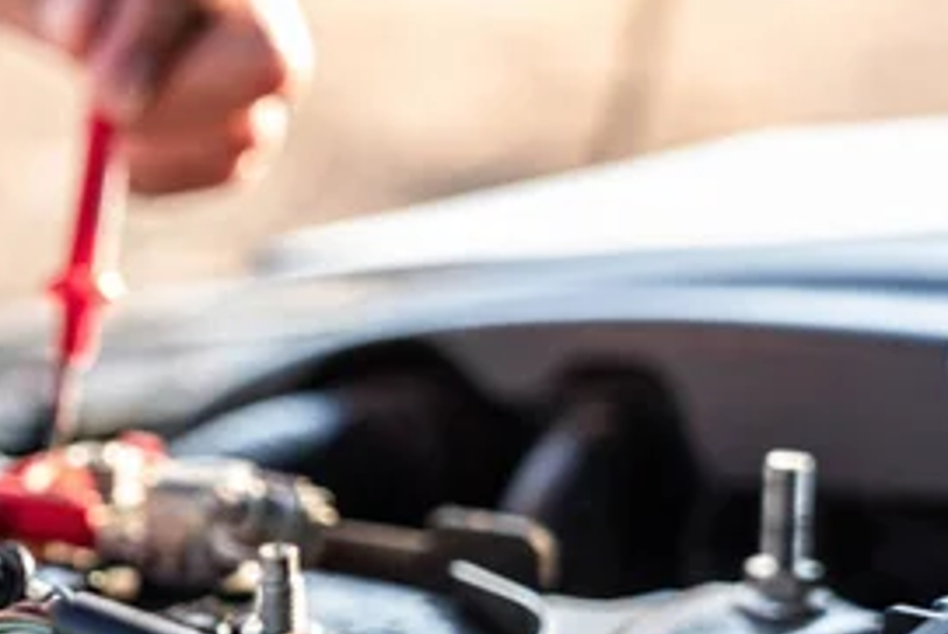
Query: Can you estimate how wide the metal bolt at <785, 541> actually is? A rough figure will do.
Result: Maybe 1 cm.
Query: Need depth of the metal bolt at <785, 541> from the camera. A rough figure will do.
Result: About 73 cm from the camera.
